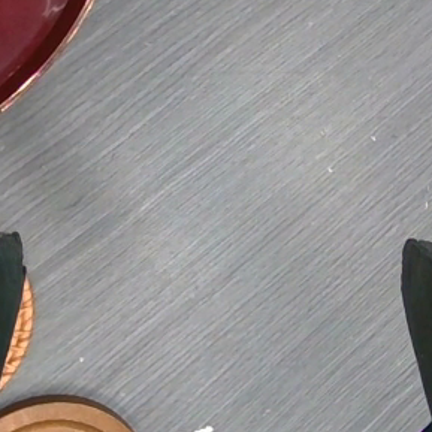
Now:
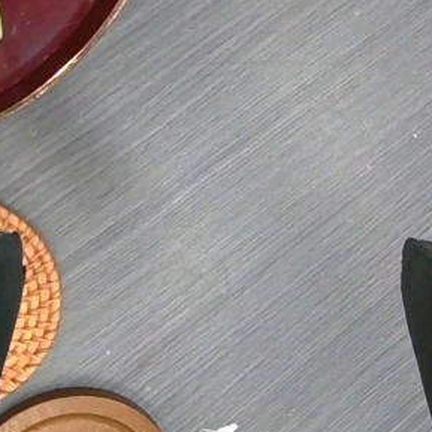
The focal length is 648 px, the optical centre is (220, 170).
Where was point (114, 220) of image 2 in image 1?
[83, 229]
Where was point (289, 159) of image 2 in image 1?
[251, 165]
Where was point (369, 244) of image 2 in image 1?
[334, 245]
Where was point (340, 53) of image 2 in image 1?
[296, 61]
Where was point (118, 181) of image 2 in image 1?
[86, 191]
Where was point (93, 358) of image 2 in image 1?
[67, 365]
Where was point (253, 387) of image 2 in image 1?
[226, 390]
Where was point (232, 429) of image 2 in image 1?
out of view
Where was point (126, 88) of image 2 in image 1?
[90, 102]
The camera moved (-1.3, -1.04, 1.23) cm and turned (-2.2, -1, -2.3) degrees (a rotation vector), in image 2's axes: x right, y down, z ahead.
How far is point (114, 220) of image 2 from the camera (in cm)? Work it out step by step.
In image 1: (83, 229)
Lens distortion: small
Corrected for the turn = (83, 229) rotated by (2.2, 1, 2.3) degrees = (93, 199)
Parallax in x = 93 - 114 = -21 px
Pixels from centre = 93 - 220 = -127 px
Depth = (focal length * move right - pixels from centre * move ahead) / parallax = (648 * (-1.3) - (-127) * 1.23) / (-21) = (-842.4 - (-156.21)) / (-21) = -686.19 / (-21) = 32.7 cm
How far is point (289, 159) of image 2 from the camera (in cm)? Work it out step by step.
In image 1: (251, 165)
Lens distortion: small
Corrected for the turn = (251, 165) rotated by (2.2, 1, 2.3) degrees = (263, 142)
Parallax in x = 263 - 289 = -26 px
Pixels from centre = 263 - 220 = 43 px
Depth = (focal length * move right - pixels from centre * move ahead) / parallax = (648 * (-1.3) - 43 * 1.23) / (-26) = (-842.4 - 52.89) / (-26) = -895.29 / (-26) = 34.4 cm
